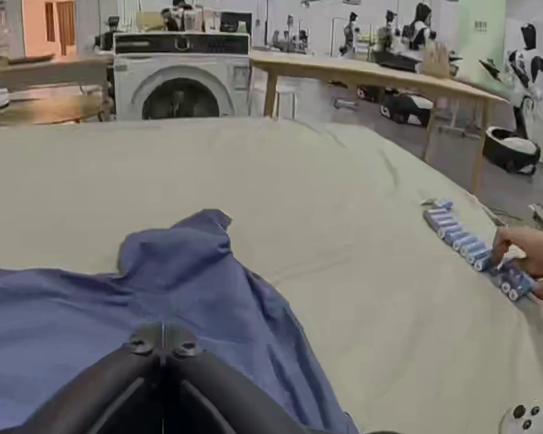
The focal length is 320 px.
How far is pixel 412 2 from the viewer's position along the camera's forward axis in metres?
5.145

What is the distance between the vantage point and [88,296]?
28.5 cm

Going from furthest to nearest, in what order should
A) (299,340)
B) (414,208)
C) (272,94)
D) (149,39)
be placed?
1. (272,94)
2. (149,39)
3. (414,208)
4. (299,340)

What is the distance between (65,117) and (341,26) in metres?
6.598

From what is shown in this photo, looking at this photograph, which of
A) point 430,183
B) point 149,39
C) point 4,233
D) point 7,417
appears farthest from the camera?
point 149,39

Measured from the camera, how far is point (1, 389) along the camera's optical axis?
0.178 m

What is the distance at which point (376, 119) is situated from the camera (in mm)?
4078

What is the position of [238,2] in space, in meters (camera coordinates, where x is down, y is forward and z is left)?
(-4.883, 6.414, 0.449)

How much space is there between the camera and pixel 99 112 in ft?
4.773

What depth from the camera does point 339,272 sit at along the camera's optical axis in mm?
421

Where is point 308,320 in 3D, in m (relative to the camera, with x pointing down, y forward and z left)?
(0.109, 0.342, -0.043)

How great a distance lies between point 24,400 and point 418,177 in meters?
0.830

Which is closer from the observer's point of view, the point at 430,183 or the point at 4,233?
the point at 4,233

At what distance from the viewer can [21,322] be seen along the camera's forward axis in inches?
9.20

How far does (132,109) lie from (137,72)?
0.174 m

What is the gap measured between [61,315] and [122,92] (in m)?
1.220

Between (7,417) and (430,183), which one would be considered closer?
(7,417)

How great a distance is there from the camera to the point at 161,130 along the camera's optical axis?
83.5 cm

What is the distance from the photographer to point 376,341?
330 millimetres

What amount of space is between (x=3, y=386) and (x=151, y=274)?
0.185 meters

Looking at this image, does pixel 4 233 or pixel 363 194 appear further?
pixel 363 194

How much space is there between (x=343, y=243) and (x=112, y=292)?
321 mm

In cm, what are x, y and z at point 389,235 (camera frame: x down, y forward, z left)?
(3.2, 51.8, -19.4)
